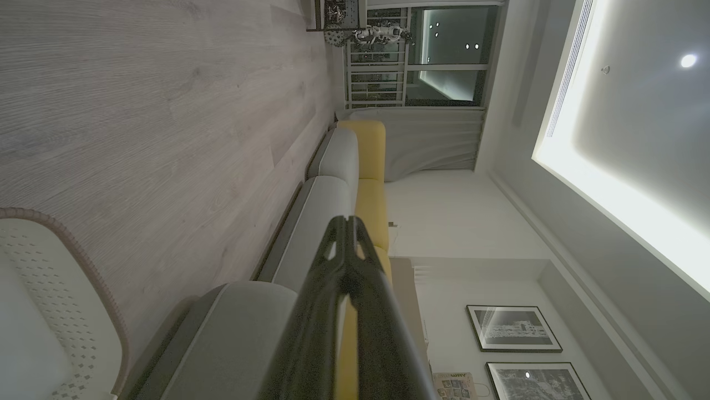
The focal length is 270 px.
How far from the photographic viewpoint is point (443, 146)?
3843mm

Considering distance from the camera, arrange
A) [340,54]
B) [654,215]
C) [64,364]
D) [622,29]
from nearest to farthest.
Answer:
[64,364]
[654,215]
[622,29]
[340,54]

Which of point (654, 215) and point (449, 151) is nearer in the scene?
point (654, 215)

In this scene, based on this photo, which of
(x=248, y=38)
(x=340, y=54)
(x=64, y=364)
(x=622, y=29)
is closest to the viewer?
(x=64, y=364)

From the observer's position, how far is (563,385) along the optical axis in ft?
5.856

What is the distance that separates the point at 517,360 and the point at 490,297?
0.587m

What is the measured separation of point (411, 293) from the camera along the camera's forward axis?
7.049 ft

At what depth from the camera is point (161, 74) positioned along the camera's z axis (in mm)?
630

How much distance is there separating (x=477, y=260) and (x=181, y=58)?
8.645ft

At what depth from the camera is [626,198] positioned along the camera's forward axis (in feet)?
7.269

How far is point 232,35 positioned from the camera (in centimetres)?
96.3

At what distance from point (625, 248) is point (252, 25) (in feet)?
9.986

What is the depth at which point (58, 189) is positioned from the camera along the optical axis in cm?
41.4

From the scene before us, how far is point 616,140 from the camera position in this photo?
2.368 meters

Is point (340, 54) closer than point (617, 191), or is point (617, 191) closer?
point (617, 191)

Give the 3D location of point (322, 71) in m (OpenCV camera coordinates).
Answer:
(-0.305, -1.198, 2.719)

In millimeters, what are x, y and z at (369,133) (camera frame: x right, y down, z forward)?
(185, -630, 3001)

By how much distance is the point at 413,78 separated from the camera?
379.2 centimetres

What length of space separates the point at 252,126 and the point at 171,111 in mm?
480

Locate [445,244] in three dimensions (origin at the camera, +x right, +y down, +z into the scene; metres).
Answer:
(0.914, 0.535, 2.659)

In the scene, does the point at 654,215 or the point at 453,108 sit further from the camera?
the point at 453,108

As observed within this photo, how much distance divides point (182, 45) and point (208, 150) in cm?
29.2

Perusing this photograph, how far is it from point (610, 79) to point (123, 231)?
11.907ft
